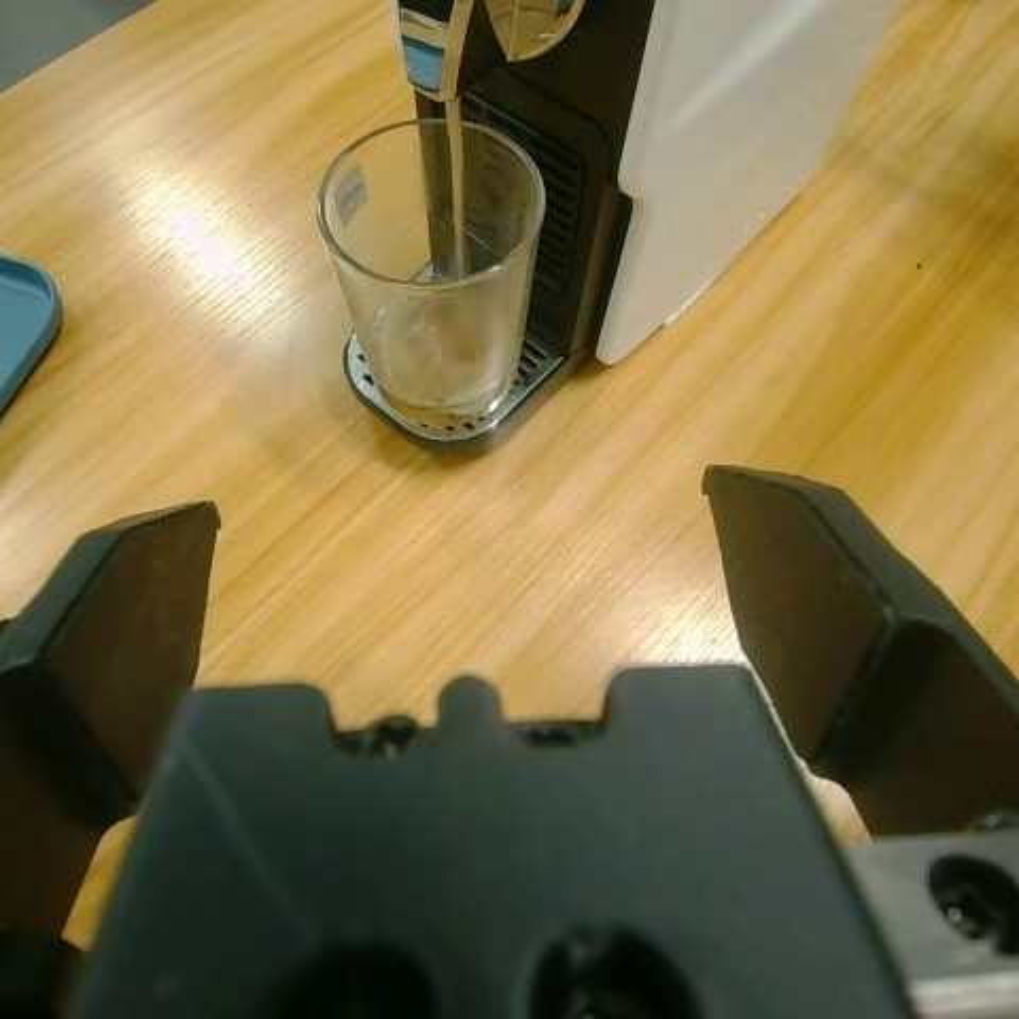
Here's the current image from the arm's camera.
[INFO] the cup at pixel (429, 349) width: 6.5 cm
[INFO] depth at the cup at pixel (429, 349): 22.2 cm
